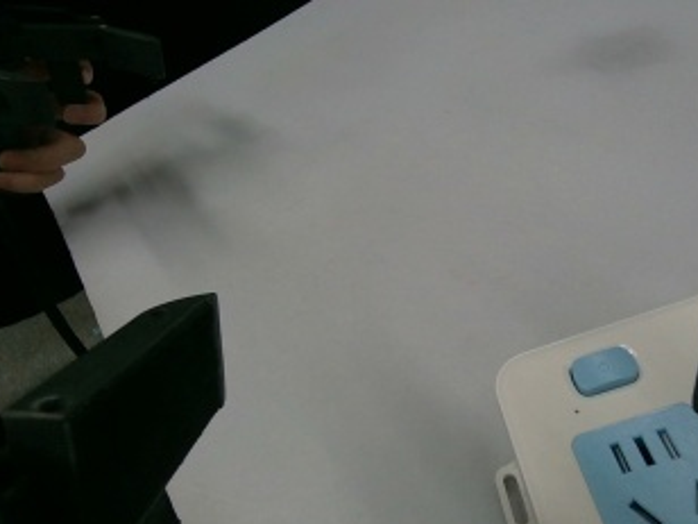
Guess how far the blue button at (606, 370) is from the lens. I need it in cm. 14.4 centimeters.
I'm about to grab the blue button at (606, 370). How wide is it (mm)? 11 millimeters.
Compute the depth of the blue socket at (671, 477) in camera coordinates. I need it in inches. 4.8 inches.
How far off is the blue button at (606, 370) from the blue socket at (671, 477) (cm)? 3.2 centimeters.
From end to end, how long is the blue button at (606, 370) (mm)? 19 millimeters.
